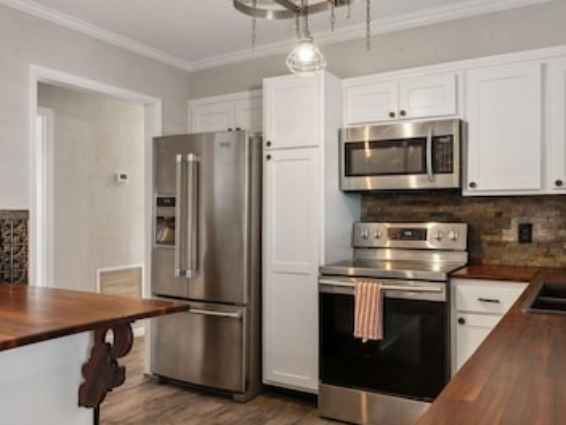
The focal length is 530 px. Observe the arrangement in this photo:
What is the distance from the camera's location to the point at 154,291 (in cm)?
388

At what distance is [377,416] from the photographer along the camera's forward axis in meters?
3.00

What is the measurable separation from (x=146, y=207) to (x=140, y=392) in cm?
130

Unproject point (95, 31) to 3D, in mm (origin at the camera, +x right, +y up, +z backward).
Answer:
(-1246, 1203, -3559)

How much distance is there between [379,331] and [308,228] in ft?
2.60

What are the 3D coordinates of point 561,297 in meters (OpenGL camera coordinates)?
(1.25, -0.38, -2.38)

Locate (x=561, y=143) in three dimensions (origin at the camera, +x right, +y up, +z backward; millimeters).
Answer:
(1527, 377, -2905)

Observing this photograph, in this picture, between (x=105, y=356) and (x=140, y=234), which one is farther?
(x=140, y=234)

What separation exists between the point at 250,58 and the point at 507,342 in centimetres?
326

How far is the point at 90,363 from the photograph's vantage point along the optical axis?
5.94 ft

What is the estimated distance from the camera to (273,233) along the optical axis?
11.5 ft

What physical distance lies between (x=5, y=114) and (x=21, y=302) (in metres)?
1.50

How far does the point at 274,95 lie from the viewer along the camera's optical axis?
3524mm

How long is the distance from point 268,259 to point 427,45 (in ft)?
5.62

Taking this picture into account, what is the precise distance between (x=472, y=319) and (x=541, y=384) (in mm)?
1903

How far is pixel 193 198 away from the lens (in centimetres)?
367

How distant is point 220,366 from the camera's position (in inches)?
141

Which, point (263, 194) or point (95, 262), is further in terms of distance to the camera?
point (95, 262)

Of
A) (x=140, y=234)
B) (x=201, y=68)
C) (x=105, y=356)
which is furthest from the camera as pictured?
(x=140, y=234)

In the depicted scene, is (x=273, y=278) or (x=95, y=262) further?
(x=95, y=262)

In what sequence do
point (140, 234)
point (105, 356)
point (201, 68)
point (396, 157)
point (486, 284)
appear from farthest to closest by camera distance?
point (140, 234) → point (201, 68) → point (396, 157) → point (486, 284) → point (105, 356)

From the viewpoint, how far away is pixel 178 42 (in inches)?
153

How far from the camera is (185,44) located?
12.8ft
